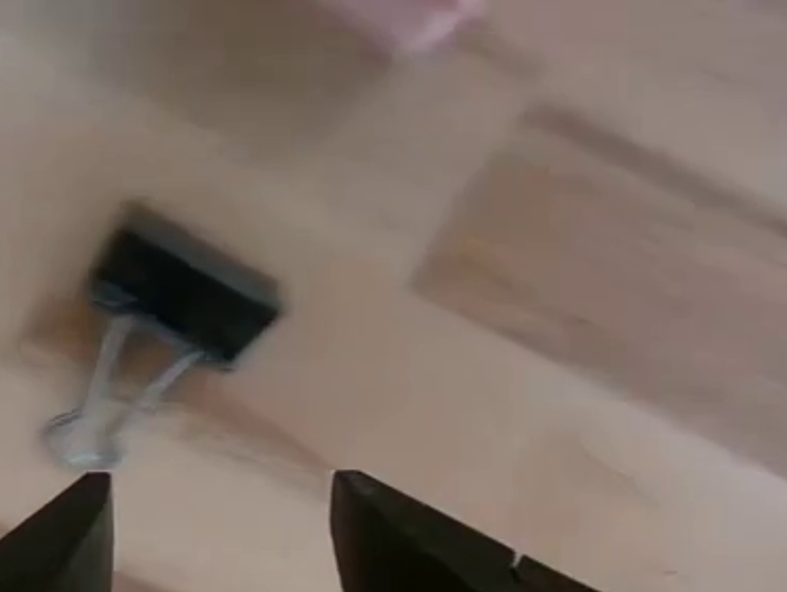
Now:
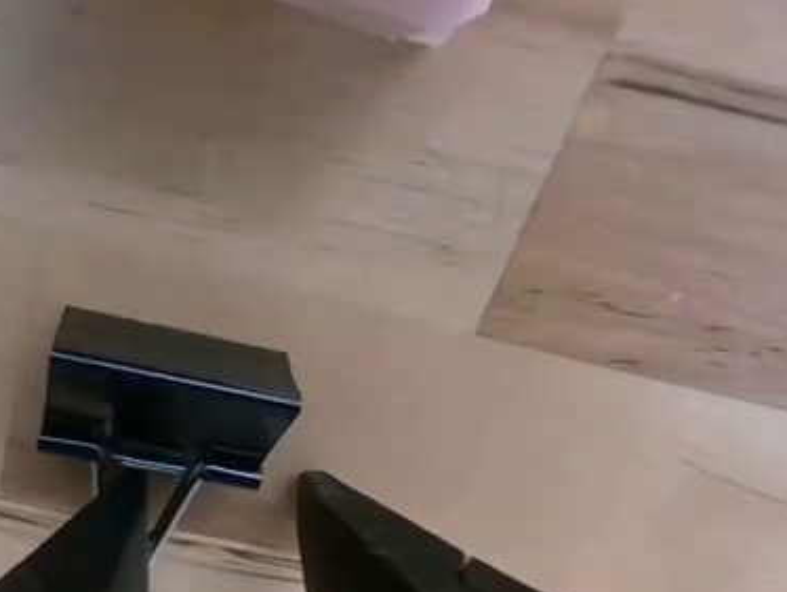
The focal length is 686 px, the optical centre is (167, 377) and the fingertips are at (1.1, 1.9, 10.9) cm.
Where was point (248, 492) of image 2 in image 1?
[220, 376]
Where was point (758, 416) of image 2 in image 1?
[604, 399]
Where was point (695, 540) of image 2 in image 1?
[549, 496]
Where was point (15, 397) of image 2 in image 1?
[60, 263]
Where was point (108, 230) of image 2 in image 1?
[166, 148]
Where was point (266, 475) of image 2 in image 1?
[236, 367]
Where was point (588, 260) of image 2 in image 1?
[496, 246]
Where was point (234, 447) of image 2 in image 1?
[219, 339]
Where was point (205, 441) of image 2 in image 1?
[201, 330]
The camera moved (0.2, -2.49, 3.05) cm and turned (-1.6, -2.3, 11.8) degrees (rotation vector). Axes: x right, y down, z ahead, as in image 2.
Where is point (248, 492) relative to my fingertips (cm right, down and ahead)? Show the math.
In image 1: (220, 376)
Lens distortion: small
Without the rotation = (220, 376) rotated by (1.6, 2.3, -11.8) degrees = (244, 343)
Parallax in y = 343 - 492 = -149 px
Pixels from centre = 343 - 377 = -34 px
Depth = (focal length × move down - pixels from centre × move ahead) / parallax = (686 × (-2.49) - (-34) × 3.05) / (-149) = (-1708.14 - (-103.7)) / (-149) = -1604.44 / (-149) = 10.8 cm
Right of the camera = (x - centre x) × depth / focal length = (248 - 167) × 10.8 / 686 = 1.3 cm
Down from the camera = (y - centre y) × depth / focal length = (492 - 377) × 10.8 / 686 = 1.8 cm
From the fingertips = (right, down, depth) - fingertips = (1.3, 1.8, 10.8) - (1.1, 1.9, 10.9) = (0.2, -0.1, -0.1) cm
Between the fingers? yes
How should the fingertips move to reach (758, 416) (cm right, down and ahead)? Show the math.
In image 1: (604, 399)
Lens distortion: small
Without the rotation = (604, 399) rotated by (1.6, 2.3, -11.8) degrees = (637, 285)
Parallax in y = 285 - 416 = -131 px
Pixels from centre = 285 - 377 = -92 px
Depth = (focal length × move down - pixels from centre × move ahead) / parallax = (686 × (-2.49) - (-92) × 3.05) / (-131) = (-1708.14 - (-280.6)) / (-131) = -1427.54 / (-131) = 10.9 cm
Right of the camera = (x - centre x) × depth / focal length = (758 - 167) × 10.9 / 686 = 9.4 cm
Down from the camera = (y - centre y) × depth / focal length = (416 - 377) × 10.9 / 686 = 0.6 cm
From the fingertips = (right, down, depth) - fingertips = (9.4, 0.6, 10.9) - (1.1, 1.9, 10.9) = (8.3, -1.3, 0.0) cm
Between the fingers? no
